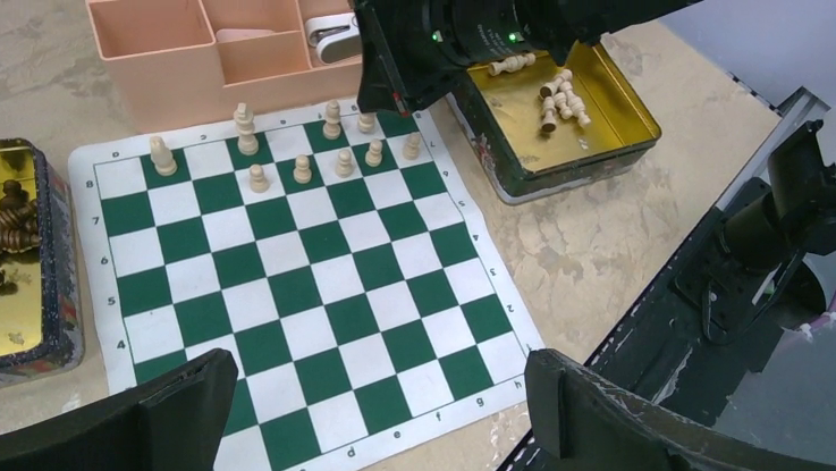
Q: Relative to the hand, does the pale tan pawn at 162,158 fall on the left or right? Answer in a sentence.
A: I'm going with left.
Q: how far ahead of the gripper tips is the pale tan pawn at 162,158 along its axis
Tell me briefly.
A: Roughly 269 mm.
